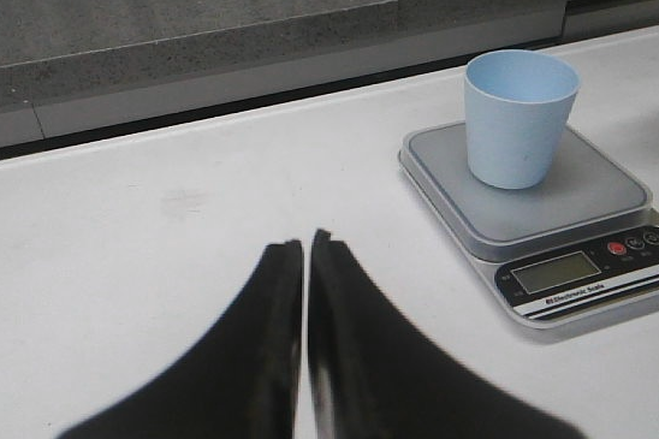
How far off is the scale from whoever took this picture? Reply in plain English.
The distance from the camera to the scale is 17 inches.
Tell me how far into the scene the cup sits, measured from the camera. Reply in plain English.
The range from the camera to the cup is 15 inches.
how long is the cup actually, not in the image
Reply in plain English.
The true length of the cup, not its pixel size, is 4 inches.
